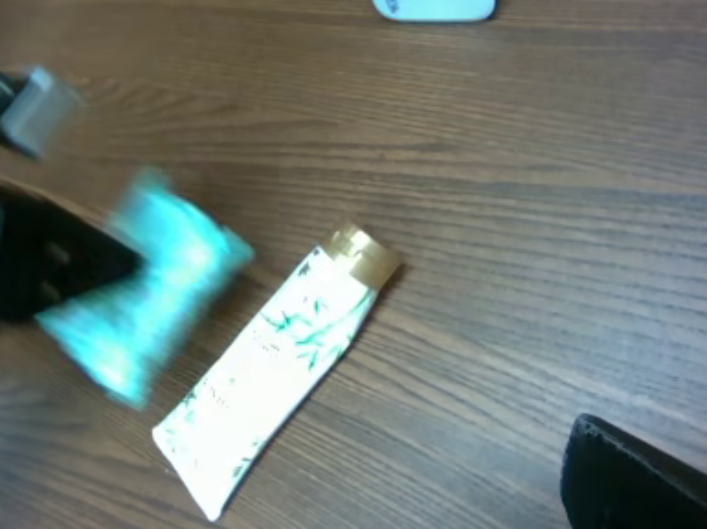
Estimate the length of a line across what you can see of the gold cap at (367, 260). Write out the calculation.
True size ~ 4.5 cm
Edge pixels: (331, 235), (390, 276)
Apparent size = sqrt((390 - 331)**2 + (276 - 235)**2) = 72 px
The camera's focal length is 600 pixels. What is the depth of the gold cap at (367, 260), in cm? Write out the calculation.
Distance = focal length * true size / apparent size = 600 * 4.5 / 72 = 37.5 cm
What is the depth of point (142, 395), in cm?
45.3
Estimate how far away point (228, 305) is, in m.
0.445
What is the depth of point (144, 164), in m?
0.528
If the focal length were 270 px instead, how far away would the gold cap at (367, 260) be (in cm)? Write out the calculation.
Distance = focal length * true size / apparent size = 270 * 4.5 / 72 = 16.9 cm
